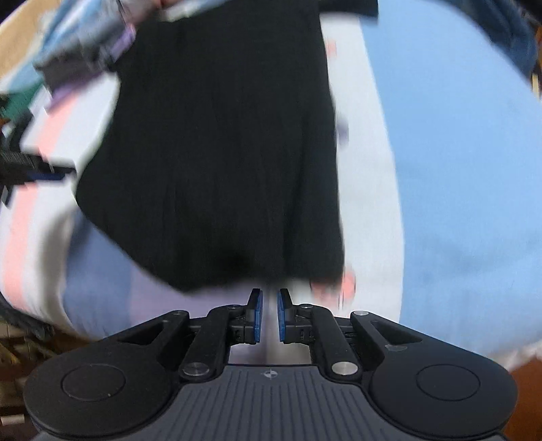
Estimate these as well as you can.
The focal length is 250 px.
Query: Determine whether the surface at [226, 377] or the surface at [356, 330] is closer to the camera.
(A) the surface at [226, 377]
(B) the surface at [356, 330]
Result: (A)
Query: what depth is the surface at [197, 355] at
(A) 3.6 inches
(B) 2.4 inches
Result: (B)
Query: From where the camera is, is the surface at [73, 157] the more distant one compared to the surface at [384, 346]?
(A) No
(B) Yes
Result: (B)
Query: How far does the camera sit from the surface at [367, 362]?
(A) 0.7 inches
(B) 0.4 inches
(C) 1.4 inches
(D) 2.7 inches
Result: (D)
Query: What depth does the camera see the surface at [111, 374] at?
(A) 1.8 inches
(B) 3.3 inches
Result: (A)
